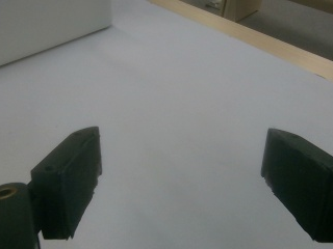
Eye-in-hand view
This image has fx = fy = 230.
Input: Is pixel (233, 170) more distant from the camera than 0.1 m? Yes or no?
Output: Yes.
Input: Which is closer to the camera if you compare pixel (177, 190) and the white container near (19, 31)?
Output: pixel (177, 190)
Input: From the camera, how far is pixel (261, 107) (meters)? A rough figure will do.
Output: 0.28
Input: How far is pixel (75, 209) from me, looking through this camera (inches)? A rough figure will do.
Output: 3
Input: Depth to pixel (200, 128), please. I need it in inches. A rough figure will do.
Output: 10
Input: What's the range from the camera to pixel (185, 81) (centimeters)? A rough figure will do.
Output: 31
